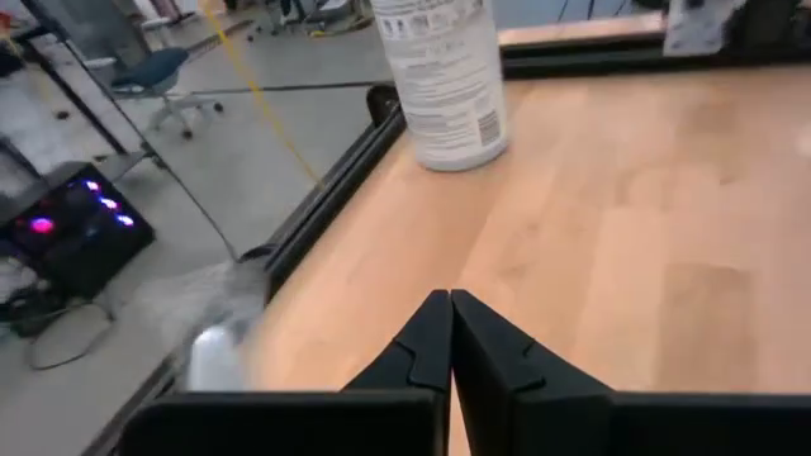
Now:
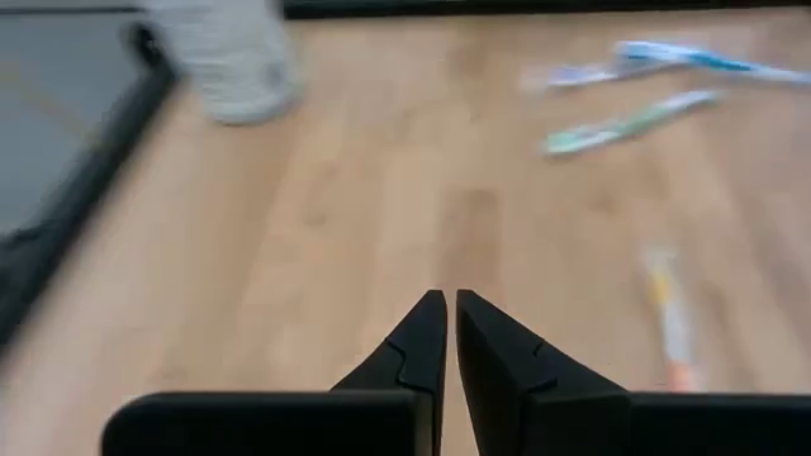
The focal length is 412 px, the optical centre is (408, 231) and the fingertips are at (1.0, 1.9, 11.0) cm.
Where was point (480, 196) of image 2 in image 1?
[728, 276]
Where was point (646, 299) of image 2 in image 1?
out of view
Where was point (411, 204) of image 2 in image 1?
[628, 271]
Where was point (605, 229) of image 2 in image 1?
out of view
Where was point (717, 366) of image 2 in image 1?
out of view
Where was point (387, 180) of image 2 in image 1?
[599, 241]
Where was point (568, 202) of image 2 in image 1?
out of view
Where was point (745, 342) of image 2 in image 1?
out of view
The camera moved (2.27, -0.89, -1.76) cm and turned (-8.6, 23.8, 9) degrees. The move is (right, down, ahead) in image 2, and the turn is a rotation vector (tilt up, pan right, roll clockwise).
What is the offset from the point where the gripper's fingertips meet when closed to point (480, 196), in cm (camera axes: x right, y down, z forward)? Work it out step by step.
Same point in image 1: (728, 276)
Lens distortion: small, but the point shifts too little to triangulate reliably
Estimated depth ≈ 33.9 cm
Right of the camera = (x - centre x) × depth / focal length = (480 - 408) × 33.9 / 412 = 5.9 cm
Down from the camera = (y - centre y) × depth / focal length = (196 - 231) × 33.9 / 412 = -2.9 cm
Offset = (right, down, depth) - fingertips = (5.9, -2.9, 33.9) - (1.0, 1.9, 11.0) = (4.9, -4.8, 22.9) cm
Would the fingertips close on that exact spot? no
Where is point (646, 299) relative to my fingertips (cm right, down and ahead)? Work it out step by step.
Same point in image 1: out of view, so can't triangulate
Estimated depth ≈ 27.7 cm
Right of the camera ≈ 16.2 cm
Down from the camera ≈ 4.6 cm
Offset = (right, down, depth) - fingertips = (16.2, 4.6, 27.7) - (1.0, 1.9, 11.0) = (15.2, 2.7, 16.7) cm
Would the fingertips close on that exact spot? no
